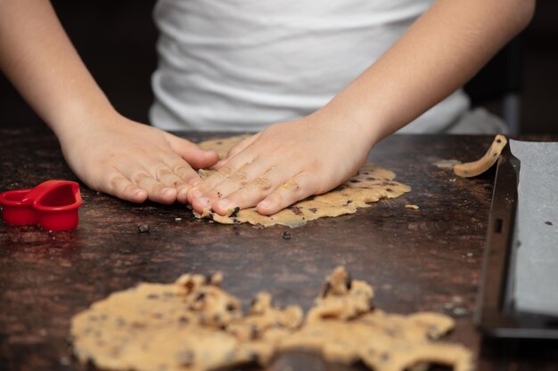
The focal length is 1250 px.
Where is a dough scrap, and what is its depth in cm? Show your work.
Location: (319, 204)
Endpoints: (194, 213), (410, 189)
Size in the image = sqrt((410 - 194)**2 + (213 - 189)**2) = 217 px
True size ~ 17.1 cm
Distance from the camera = focal length * true size / size in the image = 1250 * 17.1 / 217 = 98.5 cm
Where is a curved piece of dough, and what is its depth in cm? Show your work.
Location: (483, 160)
Endpoints: (457, 175), (506, 141)
Size in the image = sqrt((506 - 457)**2 + (175 - 141)**2) = 60 px
True size ~ 5.0 cm
Distance from the camera = focal length * true size / size in the image = 1250 * 5.0 / 60 = 104.2 cm
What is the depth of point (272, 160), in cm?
101.0
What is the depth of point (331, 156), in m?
1.004
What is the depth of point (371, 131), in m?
1.038
